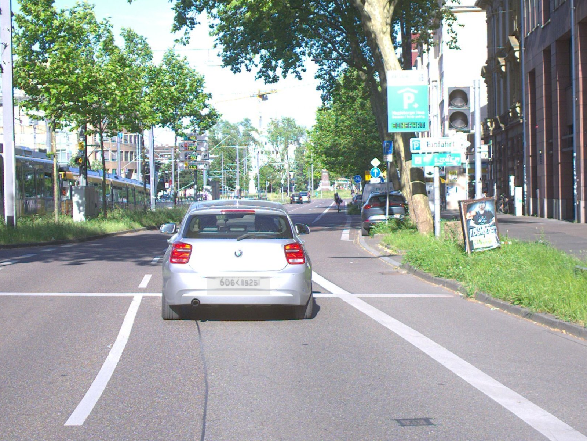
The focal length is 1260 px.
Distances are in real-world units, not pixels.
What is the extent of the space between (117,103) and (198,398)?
40861mm

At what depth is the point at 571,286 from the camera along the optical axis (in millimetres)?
15050

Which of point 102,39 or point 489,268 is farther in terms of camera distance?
point 102,39

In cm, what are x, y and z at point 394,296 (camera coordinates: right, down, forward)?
(146, 109, 1827)

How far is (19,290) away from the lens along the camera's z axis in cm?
1908

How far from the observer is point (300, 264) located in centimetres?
1393

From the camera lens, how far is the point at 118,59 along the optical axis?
4936 cm

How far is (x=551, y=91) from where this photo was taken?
5676 centimetres

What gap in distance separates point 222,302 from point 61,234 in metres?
24.0

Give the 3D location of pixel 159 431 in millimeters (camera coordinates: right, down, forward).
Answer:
(-861, 1344, 8056)

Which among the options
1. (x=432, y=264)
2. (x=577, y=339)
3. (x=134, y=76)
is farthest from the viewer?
(x=134, y=76)

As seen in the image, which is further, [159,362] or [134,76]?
[134,76]

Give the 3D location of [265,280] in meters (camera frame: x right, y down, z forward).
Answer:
(-0.30, 0.65, 13.65)

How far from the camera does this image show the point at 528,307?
1559 cm

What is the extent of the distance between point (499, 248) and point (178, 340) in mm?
9614

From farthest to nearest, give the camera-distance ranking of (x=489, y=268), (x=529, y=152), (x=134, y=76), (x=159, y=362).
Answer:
(x=529, y=152), (x=134, y=76), (x=489, y=268), (x=159, y=362)

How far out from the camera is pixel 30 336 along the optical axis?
43.6 feet

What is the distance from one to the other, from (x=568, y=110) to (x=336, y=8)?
11.4 meters

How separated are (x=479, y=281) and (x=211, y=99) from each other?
164 feet

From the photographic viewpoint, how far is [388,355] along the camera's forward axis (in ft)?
38.6

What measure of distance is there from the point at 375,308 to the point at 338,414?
7.70m

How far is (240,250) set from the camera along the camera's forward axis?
539 inches
